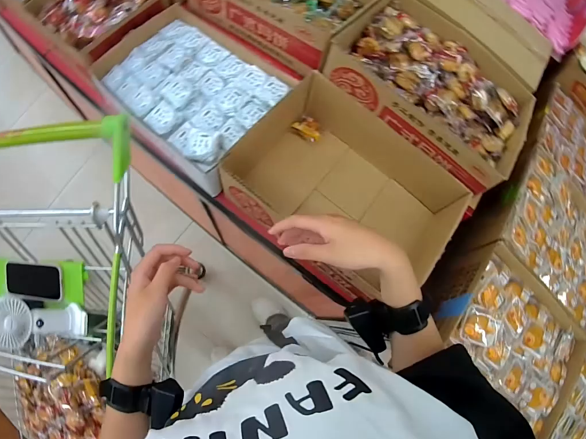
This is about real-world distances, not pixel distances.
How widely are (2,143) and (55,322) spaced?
0.321 metres

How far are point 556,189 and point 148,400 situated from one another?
34.10 inches

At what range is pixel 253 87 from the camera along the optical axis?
0.684m

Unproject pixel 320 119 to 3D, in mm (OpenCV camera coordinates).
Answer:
(59, -216, 741)

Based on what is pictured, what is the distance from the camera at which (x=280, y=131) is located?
2.400ft

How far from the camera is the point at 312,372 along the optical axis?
26.8 cm

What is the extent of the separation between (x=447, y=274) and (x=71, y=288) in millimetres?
761

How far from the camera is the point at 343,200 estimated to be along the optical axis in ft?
2.428

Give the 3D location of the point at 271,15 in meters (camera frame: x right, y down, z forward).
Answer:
(-0.038, -0.386, 0.584)

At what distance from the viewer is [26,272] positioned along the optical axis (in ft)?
1.816

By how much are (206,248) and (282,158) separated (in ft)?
2.379

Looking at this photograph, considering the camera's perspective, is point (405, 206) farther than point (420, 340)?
Yes

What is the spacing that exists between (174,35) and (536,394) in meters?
1.089

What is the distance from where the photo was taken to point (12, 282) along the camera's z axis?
0.553 meters

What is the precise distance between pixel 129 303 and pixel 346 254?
24.2 cm

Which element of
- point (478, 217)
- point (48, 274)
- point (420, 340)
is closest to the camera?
point (420, 340)

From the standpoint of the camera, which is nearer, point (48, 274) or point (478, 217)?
point (48, 274)

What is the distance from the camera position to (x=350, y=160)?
0.753m

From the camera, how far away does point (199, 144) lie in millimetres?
619

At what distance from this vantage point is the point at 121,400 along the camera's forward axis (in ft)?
1.059

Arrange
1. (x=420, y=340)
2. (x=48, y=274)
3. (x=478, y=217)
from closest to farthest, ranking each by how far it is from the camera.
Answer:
1. (x=420, y=340)
2. (x=48, y=274)
3. (x=478, y=217)

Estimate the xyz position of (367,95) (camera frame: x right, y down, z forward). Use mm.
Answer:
(135, -223, 598)
